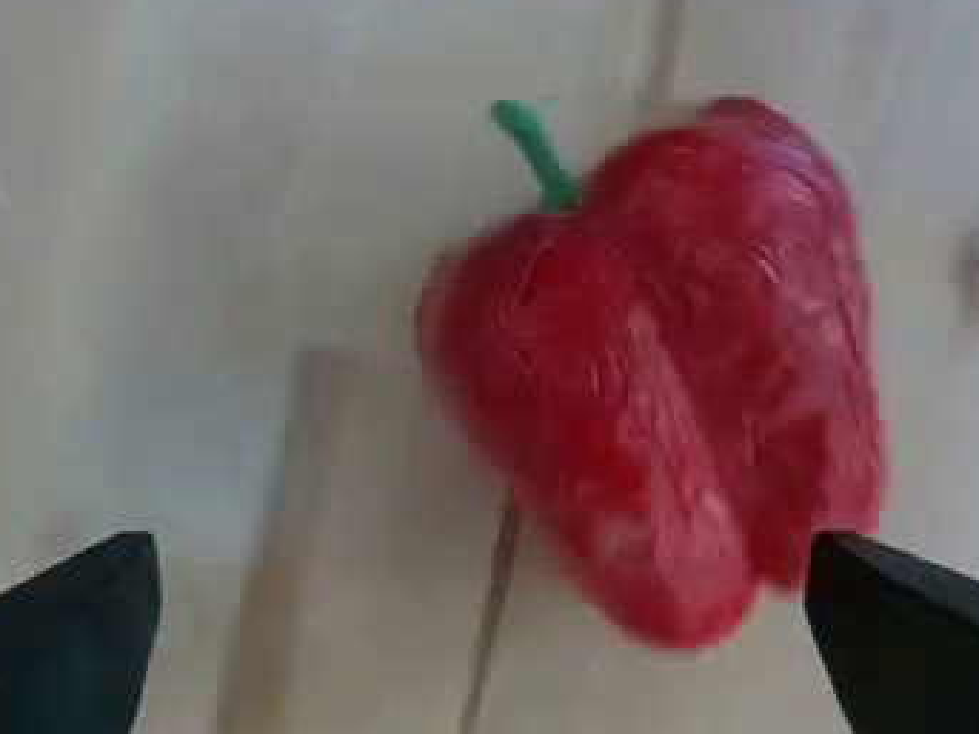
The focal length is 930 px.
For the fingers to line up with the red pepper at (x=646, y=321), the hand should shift 2 cm to the right.
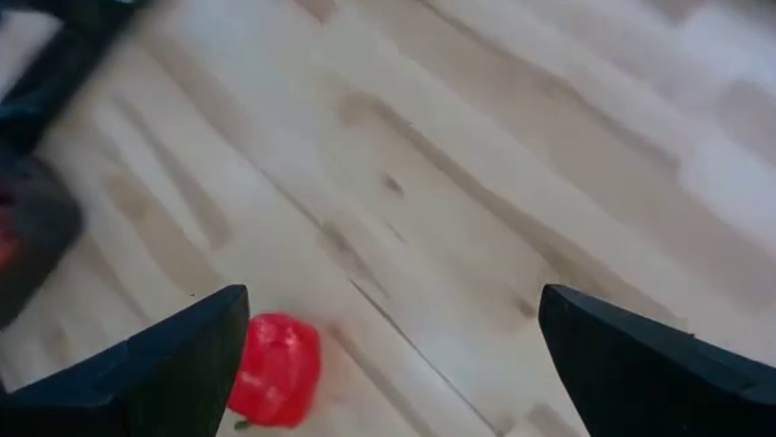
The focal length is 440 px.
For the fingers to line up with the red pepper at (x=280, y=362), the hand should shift 7 cm to the left.
